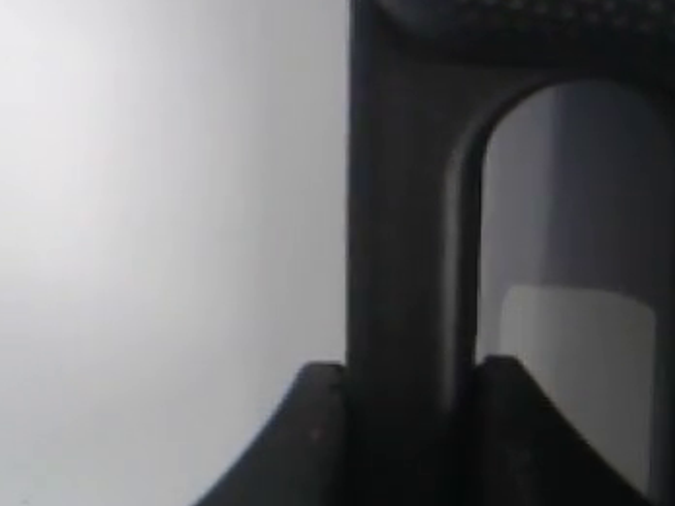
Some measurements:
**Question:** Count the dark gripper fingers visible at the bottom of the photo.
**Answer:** Two

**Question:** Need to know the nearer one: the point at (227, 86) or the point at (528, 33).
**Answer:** The point at (528, 33)

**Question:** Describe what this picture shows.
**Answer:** A blurry close-up of a dark object with a rounded opening, seen between two dark gripper fingers against a pale grey-white background.

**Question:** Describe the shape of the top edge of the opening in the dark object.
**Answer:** Rounded, like an arch

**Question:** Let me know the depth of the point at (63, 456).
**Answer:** 0.175 meters

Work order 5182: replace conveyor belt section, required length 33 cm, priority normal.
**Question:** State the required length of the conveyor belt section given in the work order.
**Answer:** 33 cm

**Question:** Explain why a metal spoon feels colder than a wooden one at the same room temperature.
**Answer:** Metal conducts heat away from your hand faster than wood does.

